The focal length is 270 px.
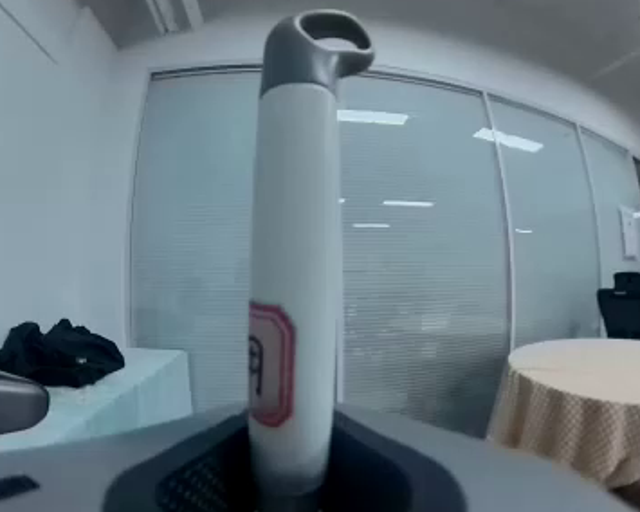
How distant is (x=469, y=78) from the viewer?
1615 mm

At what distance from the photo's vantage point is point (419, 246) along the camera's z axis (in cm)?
144.9

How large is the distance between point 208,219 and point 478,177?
1594mm

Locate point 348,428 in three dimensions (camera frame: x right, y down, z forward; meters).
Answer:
(0.010, 0.054, 0.078)

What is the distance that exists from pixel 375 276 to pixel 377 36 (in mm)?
1583

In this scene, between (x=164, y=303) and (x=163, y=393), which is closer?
(x=163, y=393)

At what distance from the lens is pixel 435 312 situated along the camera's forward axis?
4.684 feet

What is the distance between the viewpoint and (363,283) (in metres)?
1.389

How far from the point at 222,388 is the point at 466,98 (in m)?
2.304

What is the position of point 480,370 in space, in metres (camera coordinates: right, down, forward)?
(0.963, 0.668, 1.438)

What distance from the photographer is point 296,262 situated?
2.73 inches

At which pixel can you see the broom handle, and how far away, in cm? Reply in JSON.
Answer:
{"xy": [296, 251], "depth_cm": 6.9}

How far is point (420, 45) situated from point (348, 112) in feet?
2.754

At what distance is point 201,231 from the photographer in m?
1.295

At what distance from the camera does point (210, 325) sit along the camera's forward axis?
1256mm

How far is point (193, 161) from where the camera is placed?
1.325m

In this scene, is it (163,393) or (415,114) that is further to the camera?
(415,114)

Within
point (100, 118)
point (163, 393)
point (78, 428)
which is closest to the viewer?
point (78, 428)
